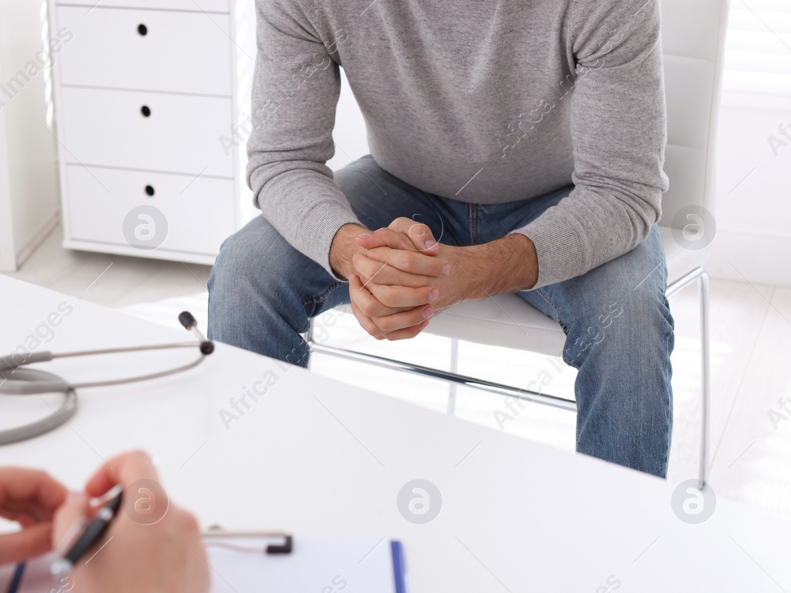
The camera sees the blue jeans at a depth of 6.3 ft.
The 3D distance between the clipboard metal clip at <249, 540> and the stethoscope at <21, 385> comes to 1.2 ft.
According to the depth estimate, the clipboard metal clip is 4.2 ft from the camera.
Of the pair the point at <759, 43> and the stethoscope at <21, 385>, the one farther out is the point at <759, 43>.
